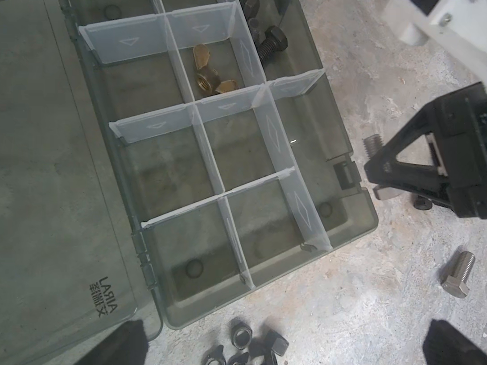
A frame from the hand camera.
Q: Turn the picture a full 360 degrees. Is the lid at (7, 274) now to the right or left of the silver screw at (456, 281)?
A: left
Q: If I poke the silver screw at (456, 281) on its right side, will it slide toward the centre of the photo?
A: yes
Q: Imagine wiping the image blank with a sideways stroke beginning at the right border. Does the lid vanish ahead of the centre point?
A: no
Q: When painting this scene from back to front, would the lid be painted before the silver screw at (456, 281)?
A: no
